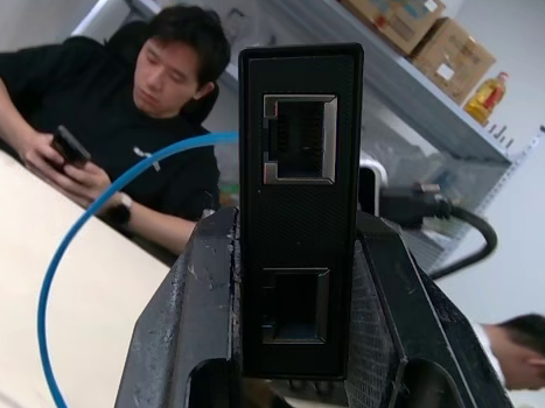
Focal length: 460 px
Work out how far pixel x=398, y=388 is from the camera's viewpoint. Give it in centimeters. 6 cm
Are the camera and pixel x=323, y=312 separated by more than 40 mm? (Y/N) Y
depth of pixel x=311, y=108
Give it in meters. 0.08 m
